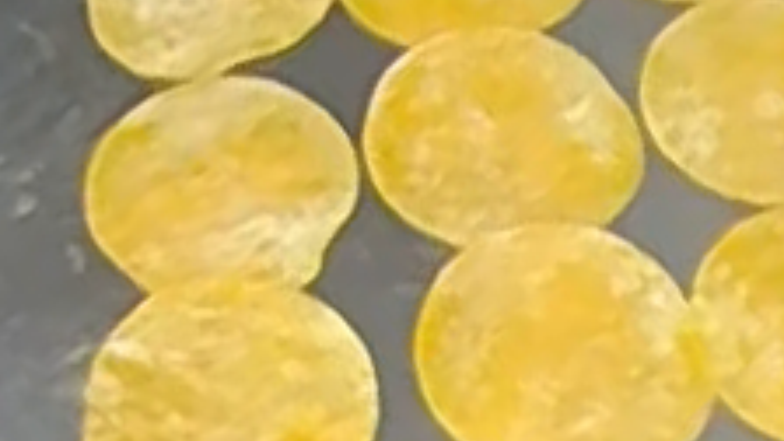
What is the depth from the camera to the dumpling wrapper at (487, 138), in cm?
61.6
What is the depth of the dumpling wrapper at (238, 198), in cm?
61.0
